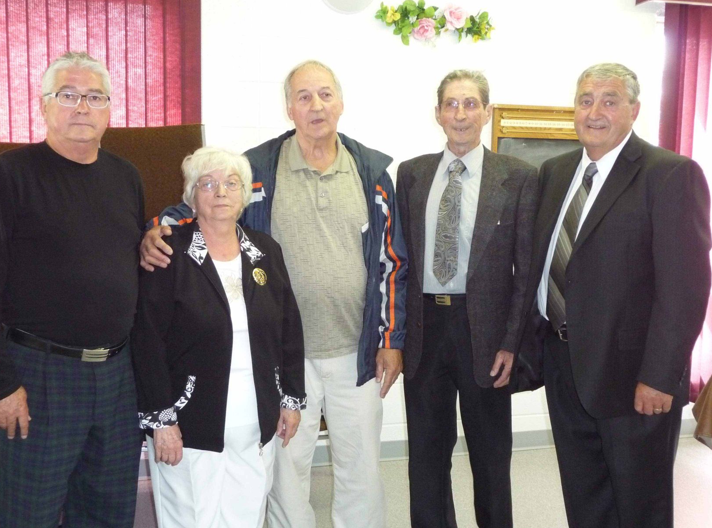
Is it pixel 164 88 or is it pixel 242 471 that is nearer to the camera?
pixel 242 471

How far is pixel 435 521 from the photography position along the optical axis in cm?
226

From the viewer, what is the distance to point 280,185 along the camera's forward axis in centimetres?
209

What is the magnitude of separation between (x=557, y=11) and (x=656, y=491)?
8.98ft

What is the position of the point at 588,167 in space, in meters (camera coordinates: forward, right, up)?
(1.99, 0.72, 0.30)

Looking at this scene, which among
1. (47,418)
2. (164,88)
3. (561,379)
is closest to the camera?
(47,418)

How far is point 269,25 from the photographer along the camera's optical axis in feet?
10.7

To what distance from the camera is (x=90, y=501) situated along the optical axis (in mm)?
1843

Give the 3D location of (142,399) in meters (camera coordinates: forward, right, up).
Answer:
(1.69, -0.57, -0.36)

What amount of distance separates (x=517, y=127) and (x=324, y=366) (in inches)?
83.7

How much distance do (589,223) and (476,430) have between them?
81cm

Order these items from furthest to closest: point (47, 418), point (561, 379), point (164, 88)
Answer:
1. point (164, 88)
2. point (561, 379)
3. point (47, 418)

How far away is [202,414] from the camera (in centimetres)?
169

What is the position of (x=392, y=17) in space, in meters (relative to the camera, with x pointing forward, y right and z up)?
(3.34, 0.19, 1.29)

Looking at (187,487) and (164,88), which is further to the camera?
(164,88)

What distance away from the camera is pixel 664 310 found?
5.76 feet

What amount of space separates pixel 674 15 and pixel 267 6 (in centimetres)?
227

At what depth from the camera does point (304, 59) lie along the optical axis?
334 centimetres

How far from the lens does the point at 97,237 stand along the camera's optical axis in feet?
5.66

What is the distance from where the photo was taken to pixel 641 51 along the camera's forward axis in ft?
12.2

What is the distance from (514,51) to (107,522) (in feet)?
10.1

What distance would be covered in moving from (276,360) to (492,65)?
244 cm

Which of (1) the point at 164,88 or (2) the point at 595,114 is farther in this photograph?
(1) the point at 164,88
